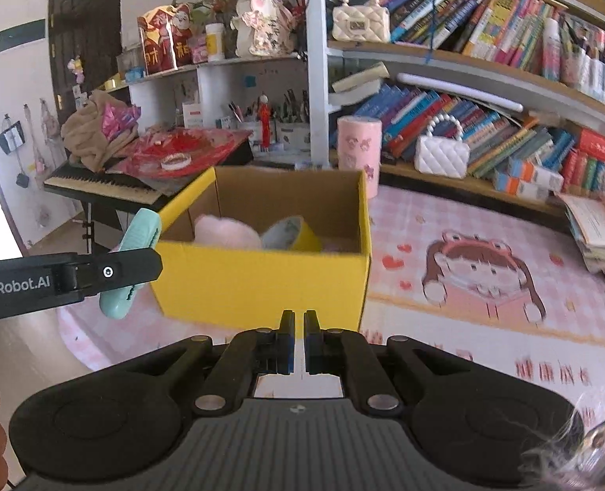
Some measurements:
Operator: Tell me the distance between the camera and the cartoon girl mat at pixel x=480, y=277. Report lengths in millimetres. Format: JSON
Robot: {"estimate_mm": 391}
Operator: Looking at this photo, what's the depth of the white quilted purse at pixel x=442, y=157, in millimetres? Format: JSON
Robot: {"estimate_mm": 593}
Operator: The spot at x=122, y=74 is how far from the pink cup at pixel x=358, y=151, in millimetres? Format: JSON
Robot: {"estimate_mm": 1160}
